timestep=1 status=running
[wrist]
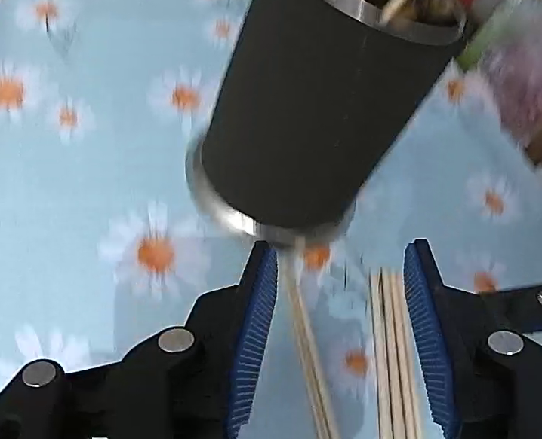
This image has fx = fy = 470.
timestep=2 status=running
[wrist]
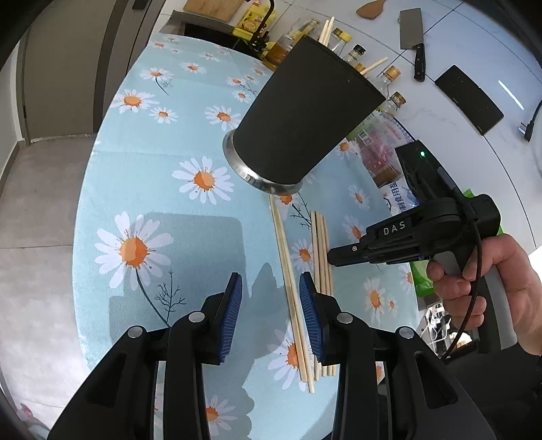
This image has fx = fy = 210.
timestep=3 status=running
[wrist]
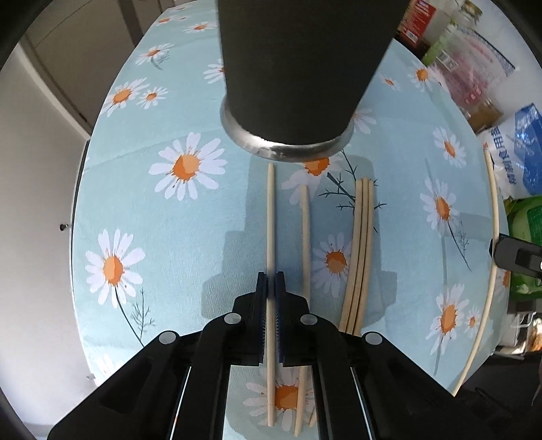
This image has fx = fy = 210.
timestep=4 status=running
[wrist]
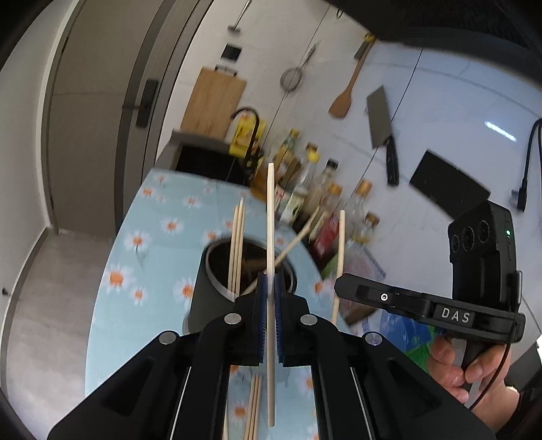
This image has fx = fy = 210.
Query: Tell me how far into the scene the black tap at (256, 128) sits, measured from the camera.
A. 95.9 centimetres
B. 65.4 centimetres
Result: A
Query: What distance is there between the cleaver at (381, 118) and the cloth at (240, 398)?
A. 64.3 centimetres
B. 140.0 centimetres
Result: A
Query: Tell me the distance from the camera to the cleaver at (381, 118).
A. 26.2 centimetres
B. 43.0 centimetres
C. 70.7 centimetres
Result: B
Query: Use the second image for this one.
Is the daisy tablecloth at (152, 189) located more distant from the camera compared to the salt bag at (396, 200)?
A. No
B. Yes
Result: A
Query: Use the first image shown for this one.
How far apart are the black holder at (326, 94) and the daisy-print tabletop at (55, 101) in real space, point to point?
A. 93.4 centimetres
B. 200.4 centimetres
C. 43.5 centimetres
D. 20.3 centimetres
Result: D
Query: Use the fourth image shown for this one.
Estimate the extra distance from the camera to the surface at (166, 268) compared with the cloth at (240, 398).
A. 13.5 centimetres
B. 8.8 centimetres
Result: A
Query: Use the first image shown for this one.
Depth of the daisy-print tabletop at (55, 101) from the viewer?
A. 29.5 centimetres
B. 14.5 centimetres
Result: A
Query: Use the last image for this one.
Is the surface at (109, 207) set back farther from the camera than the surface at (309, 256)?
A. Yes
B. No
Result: A
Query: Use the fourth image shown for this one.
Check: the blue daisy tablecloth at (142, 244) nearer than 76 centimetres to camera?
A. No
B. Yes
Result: B
